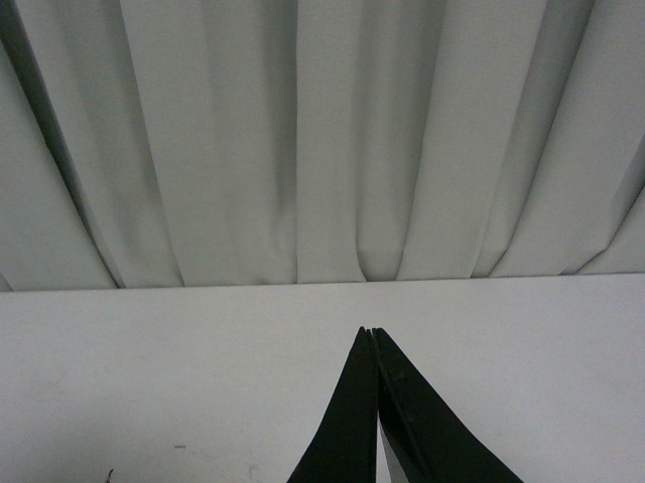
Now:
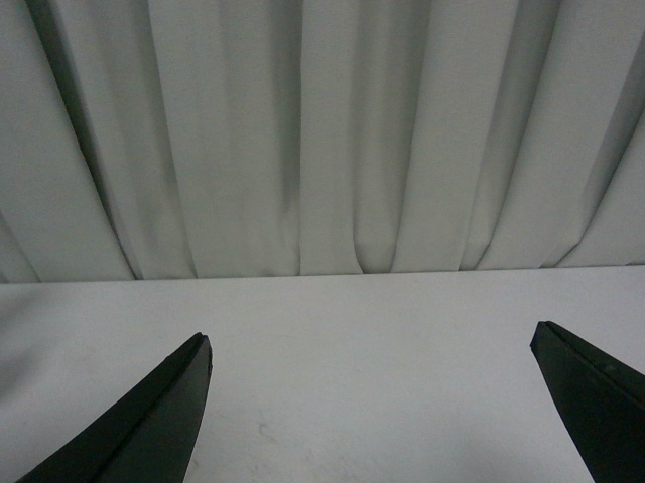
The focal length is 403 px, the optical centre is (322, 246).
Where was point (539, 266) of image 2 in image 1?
[559, 273]
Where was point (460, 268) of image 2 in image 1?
[472, 275]
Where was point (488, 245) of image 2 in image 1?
[504, 251]
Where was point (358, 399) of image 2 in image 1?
hidden
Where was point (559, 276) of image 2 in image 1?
[581, 285]
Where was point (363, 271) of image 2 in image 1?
[366, 279]
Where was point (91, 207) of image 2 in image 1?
[62, 211]
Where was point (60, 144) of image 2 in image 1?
[22, 140]
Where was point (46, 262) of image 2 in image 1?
[16, 269]
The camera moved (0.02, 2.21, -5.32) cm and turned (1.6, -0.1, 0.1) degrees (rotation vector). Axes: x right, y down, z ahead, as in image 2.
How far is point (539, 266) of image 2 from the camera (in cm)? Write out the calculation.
In image 1: (559, 273)
Lens distortion: small
With the camera's turn undone = (559, 273) rotated by (-1.6, 0.1, -0.1) degrees = (561, 284)
Disparity in x = 561 − 539 = 22 px
Pixels from centre = 561 − 322 = 239 px
Depth = (focal length × move right − pixels from centre × move ahead) / disparity = (403 × 0.02 − 239 × (-5.32)) / 22 = (8.06 − (-1271.48)) / 22 = 1279.54 / 22 = 58.2 cm
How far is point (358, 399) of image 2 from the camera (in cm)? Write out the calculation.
In image 1: hidden, so can't triangulate
Estimated depth ≈ 39.7 cm
